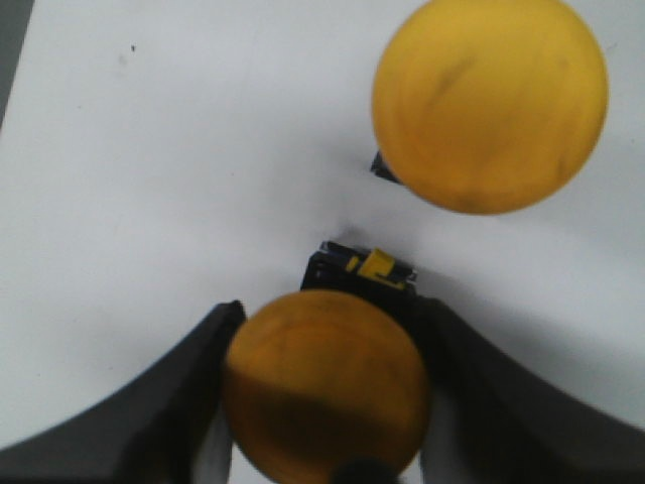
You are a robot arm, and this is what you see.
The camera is 0.16 meters above the work surface.
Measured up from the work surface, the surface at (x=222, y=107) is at 0.00 meters.
